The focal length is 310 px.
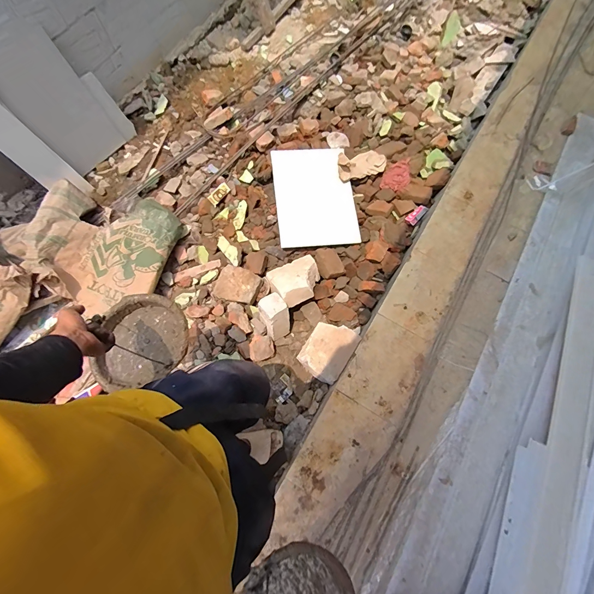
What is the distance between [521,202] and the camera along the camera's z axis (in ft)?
5.572

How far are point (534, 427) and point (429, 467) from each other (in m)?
0.407

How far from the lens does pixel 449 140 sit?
1.890 metres

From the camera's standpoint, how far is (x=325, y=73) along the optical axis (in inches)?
81.53

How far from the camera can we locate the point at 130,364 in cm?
83.2

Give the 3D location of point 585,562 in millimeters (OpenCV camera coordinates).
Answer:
(836, 768, 904)

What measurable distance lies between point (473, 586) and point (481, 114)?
7.792ft

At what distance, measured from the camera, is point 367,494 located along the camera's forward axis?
1239 mm

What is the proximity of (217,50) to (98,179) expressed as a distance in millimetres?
1313

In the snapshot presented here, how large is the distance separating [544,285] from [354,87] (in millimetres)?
1663

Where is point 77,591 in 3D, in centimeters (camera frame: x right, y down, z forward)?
(-11.0, 14.8, 15.7)

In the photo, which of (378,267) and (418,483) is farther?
(378,267)

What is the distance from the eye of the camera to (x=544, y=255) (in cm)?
154.5

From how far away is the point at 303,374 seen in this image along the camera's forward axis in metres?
1.447

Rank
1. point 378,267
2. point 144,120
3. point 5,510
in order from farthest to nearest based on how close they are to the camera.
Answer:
point 144,120 → point 378,267 → point 5,510

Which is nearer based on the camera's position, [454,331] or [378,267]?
[454,331]

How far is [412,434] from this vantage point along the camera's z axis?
131.3 centimetres

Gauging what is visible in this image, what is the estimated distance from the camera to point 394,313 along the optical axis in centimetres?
146.4

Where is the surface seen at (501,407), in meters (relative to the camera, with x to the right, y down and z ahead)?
(0.863, 0.464, 1.317)

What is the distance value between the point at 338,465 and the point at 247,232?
1.178 m

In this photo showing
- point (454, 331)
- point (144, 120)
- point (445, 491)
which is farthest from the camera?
point (144, 120)

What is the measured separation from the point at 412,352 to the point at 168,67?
93.08 inches
